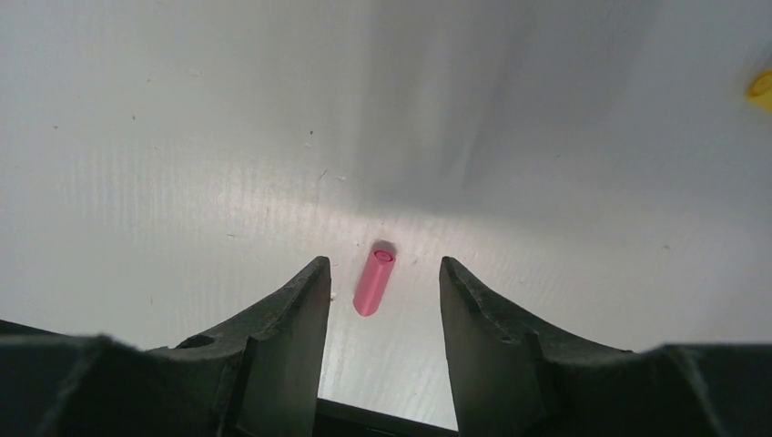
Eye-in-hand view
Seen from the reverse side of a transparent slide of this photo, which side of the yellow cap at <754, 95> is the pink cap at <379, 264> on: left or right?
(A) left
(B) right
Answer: (B)
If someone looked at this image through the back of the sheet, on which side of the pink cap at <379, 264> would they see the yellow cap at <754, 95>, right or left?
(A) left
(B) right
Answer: (A)
